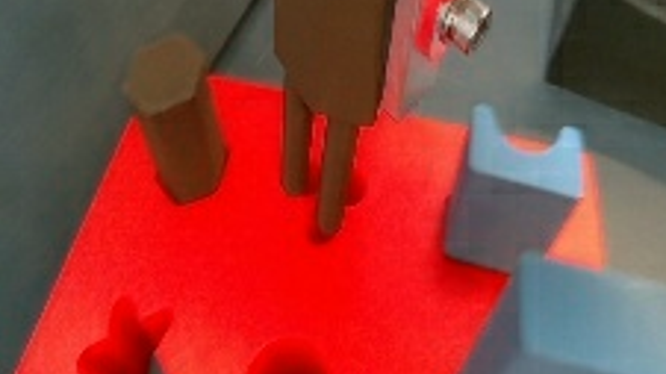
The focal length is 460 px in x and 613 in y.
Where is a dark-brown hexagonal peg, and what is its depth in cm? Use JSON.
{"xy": [169, 89], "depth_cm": 18.2}
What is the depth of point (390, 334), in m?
0.185
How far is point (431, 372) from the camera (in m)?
0.178
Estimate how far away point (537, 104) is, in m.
0.301
